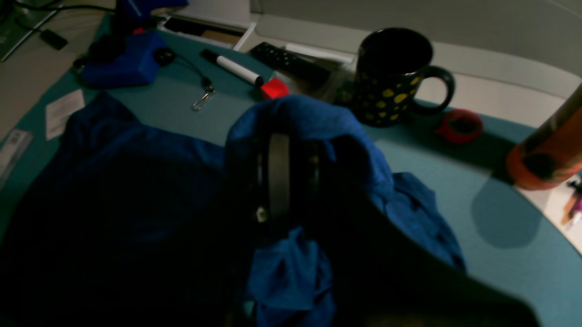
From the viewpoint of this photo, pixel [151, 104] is 41.8 centimetres away.
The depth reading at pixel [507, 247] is 26.9 centimetres.
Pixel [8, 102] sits 48.1 centimetres from the camera.
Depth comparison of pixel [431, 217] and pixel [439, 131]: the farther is pixel [439, 131].
